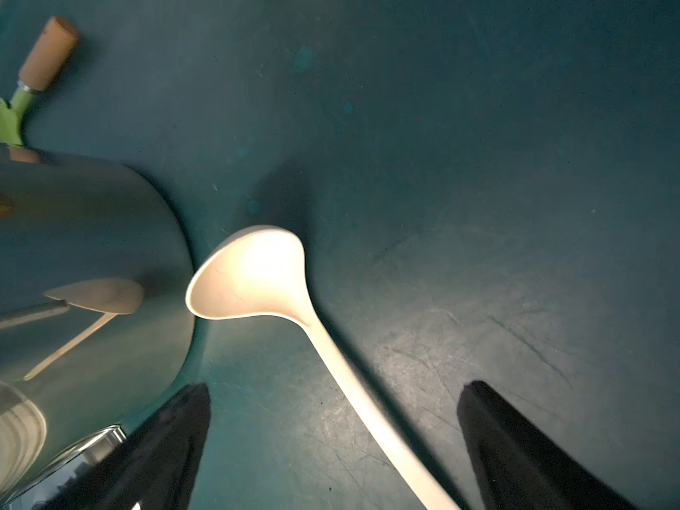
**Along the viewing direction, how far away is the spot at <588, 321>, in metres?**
0.191 metres

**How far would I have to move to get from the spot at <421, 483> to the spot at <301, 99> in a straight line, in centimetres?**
28.9 centimetres

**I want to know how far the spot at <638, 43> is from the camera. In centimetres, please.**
17.4 centimetres

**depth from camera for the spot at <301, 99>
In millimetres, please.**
229 millimetres

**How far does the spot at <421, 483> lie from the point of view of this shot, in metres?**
0.216 metres

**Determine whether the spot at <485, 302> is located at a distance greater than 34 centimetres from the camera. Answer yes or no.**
no

